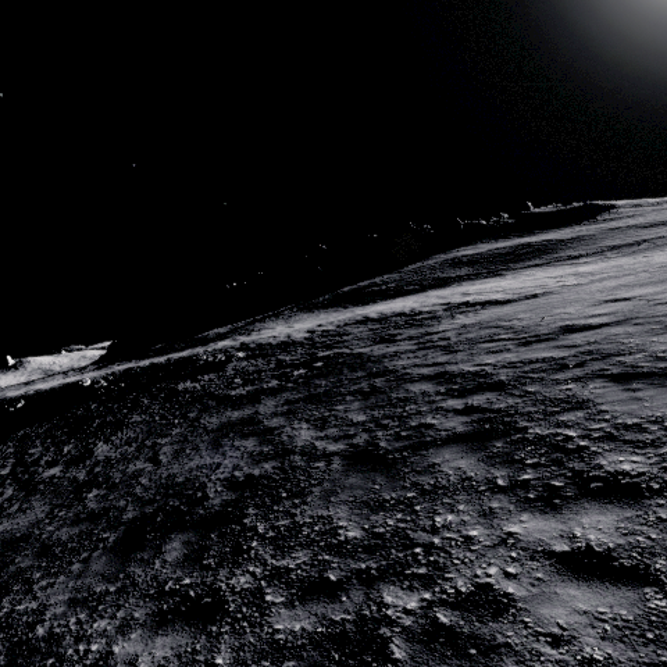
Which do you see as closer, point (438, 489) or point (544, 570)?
point (544, 570)

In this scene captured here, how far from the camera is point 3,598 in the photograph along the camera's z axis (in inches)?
271

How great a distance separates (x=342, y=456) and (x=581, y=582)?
451 centimetres

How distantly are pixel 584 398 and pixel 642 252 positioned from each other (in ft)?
93.0

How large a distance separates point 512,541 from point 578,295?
1409cm

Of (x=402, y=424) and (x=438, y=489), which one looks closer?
(x=438, y=489)

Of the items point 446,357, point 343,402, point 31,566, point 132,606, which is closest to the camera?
point 132,606

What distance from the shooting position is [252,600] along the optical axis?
14.5 feet

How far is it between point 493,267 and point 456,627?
43.7 m

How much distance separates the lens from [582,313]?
39.2 feet

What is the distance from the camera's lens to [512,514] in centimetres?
426

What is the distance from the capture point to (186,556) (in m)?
5.95

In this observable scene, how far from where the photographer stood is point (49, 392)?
3182 centimetres

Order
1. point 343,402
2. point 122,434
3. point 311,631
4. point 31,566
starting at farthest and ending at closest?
1. point 122,434
2. point 343,402
3. point 31,566
4. point 311,631

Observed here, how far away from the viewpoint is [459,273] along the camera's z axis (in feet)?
147

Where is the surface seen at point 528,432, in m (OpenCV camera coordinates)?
(2.56, 1.31, 5.87)

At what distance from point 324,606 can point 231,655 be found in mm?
872

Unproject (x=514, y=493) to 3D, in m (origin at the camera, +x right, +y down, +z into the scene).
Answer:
(1.87, 1.66, 4.59)

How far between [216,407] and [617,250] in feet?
103

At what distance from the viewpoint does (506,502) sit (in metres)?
4.49

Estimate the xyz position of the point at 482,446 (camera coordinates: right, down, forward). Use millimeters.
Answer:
(1982, 1513, 5918)

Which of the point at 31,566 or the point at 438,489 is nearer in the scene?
the point at 438,489

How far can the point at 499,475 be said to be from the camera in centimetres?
506
